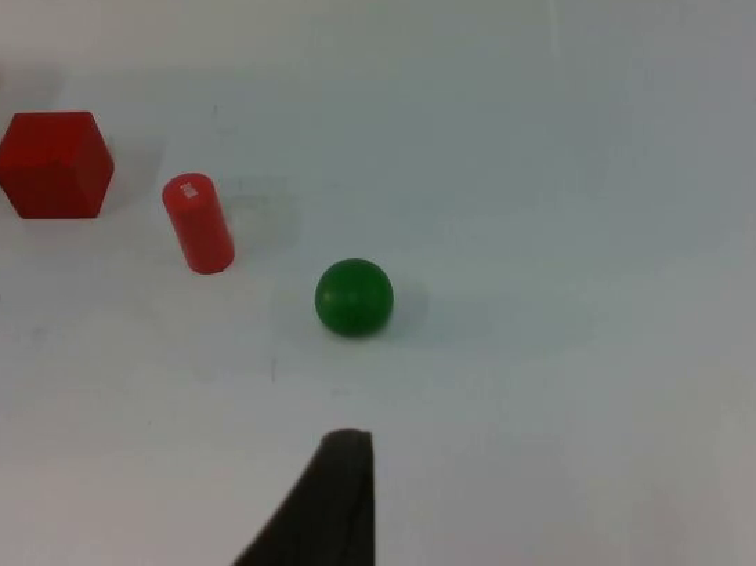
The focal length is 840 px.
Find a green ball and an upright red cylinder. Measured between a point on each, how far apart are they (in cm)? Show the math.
Green ball: pixel (353, 297), depth ~ 45.5 cm
Upright red cylinder: pixel (199, 222), depth ~ 47.6 cm
Gap in the image plane ~ 9.7 cm
Depth gap = 47.6 - 45.5 = 2.1 cm
Total distance = sqrt(gap in the image plane**2 + depth gap**2) = sqrt(9.7**2 + 2.1**2) = 9.9 cm
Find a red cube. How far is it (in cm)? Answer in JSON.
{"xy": [54, 163], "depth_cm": 50.7}
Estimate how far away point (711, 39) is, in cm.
64.9
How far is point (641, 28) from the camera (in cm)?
66.1
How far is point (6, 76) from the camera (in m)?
0.644
